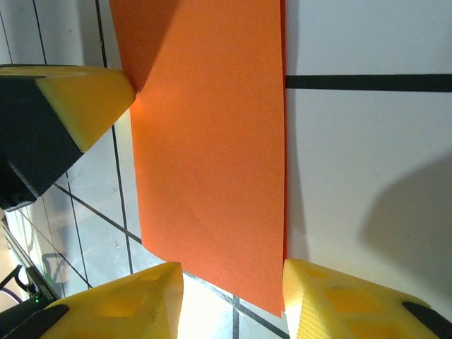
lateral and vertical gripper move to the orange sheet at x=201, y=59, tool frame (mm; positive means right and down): [-12, -63]
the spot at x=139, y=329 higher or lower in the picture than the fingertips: lower
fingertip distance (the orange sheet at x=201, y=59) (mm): 81
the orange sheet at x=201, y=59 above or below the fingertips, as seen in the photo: above
